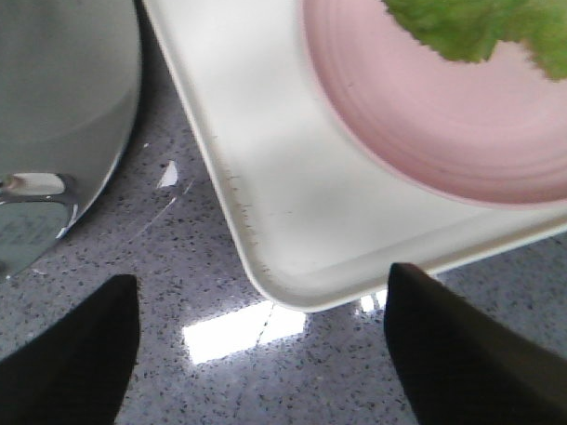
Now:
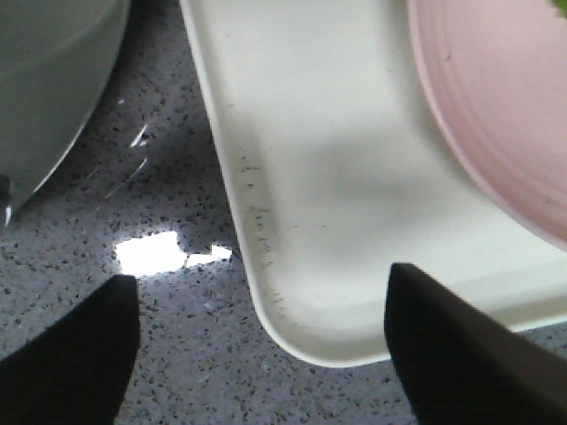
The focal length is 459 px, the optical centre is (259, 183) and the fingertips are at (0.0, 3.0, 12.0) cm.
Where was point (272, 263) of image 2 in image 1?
[258, 243]
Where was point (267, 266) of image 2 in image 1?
[254, 245]
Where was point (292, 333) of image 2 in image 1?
[278, 292]
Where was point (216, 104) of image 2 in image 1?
[203, 136]
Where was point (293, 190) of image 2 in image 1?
[266, 189]
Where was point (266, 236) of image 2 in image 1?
[251, 224]
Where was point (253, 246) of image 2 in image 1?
[241, 231]
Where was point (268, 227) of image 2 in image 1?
[252, 217]
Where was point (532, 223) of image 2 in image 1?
[438, 190]
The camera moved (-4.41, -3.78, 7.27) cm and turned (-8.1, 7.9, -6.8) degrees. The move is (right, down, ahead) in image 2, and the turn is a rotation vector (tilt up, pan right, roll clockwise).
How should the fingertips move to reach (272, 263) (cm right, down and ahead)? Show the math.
Match in image 1: (258, 243)
Lens distortion: small
With the camera's turn undone = (258, 243) rotated by (8.1, -7.9, 6.8) degrees = (191, 174)
Shift in y = 174 - 263 = -89 px
Pixels from centre = 174 - 183 = -9 px
Depth = (focal length × move down - pixels from centre × move ahead) / shift = (459 × (-3.78) - (-9) × 7.27) / (-89) = (-1735.02 - (-65.43)) / (-89) = -1669.59 / (-89) = 18.8 cm
Right of the camera = (x - centre x) × depth / focal length = (272 - 259) × 18.8 / 459 = 0.5 cm
Down from the camera = (y - centre y) × depth / focal length = (263 - 183) × 18.8 / 459 = 3.3 cm
Offset = (right, down, depth) - fingertips = (0.5, 3.3, 18.8) - (0.0, 3.0, 12.0) = (0.5, 0.3, 6.8) cm
Would closing now pinch that exact spot? no
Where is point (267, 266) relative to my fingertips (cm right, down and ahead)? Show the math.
Match in image 1: (254, 245)
Lens distortion: small
With the camera's turn undone = (254, 245) rotated by (8.1, -7.9, 6.8) degrees = (187, 175)
Shift in y = 175 - 266 = -91 px
Pixels from centre = 175 - 183 = -8 px
Depth = (focal length × move down - pixels from centre × move ahead) / shift = (459 × (-3.78) - (-8) × 7.27) / (-91) = (-1735.02 - (-58.16)) / (-91) = -1676.86 / (-91) = 18.4 cm
Right of the camera = (x - centre x) × depth / focal length = (267 - 259) × 18.4 / 459 = 0.3 cm
Down from the camera = (y - centre y) × depth / focal length = (266 - 183) × 18.4 / 459 = 3.3 cm
Offset = (right, down, depth) - fingertips = (0.3, 3.3, 18.4) - (0.0, 3.0, 12.0) = (0.3, 0.3, 6.4) cm
Would closing now pinch that exact spot? no
